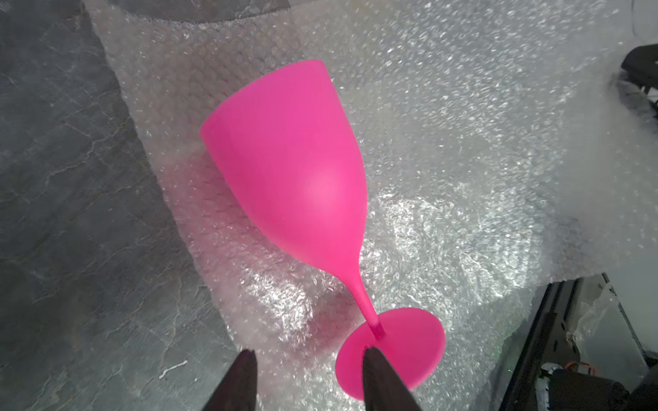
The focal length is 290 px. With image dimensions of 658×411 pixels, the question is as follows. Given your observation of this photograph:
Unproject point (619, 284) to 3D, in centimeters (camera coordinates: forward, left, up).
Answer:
(52.6, -49.2, -12.5)

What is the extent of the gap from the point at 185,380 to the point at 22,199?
12.2 centimetres

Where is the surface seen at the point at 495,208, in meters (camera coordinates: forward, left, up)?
(0.256, -0.141, -0.003)

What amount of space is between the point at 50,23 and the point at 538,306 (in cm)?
54.8

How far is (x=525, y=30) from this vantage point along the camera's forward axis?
0.224 metres

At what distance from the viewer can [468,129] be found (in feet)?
0.781

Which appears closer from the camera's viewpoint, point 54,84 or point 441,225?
point 54,84

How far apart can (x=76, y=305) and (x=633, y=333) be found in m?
0.782

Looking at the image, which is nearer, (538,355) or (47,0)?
(47,0)

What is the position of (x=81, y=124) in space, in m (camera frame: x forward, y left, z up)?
(0.151, 0.140, 0.043)

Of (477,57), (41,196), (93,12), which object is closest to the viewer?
(41,196)

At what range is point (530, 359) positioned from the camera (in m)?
0.356

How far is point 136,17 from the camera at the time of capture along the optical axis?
0.176 metres

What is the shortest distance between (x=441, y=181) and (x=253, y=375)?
199 mm

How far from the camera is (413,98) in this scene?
232 mm

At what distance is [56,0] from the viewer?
153 millimetres

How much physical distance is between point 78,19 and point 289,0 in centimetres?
16.2

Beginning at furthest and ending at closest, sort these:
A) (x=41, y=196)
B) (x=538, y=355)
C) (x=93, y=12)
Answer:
(x=538, y=355), (x=93, y=12), (x=41, y=196)

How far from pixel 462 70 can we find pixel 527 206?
124 mm

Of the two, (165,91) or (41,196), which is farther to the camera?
(165,91)

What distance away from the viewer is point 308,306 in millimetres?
203

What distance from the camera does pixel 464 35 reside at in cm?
22.6

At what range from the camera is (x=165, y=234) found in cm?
16.5
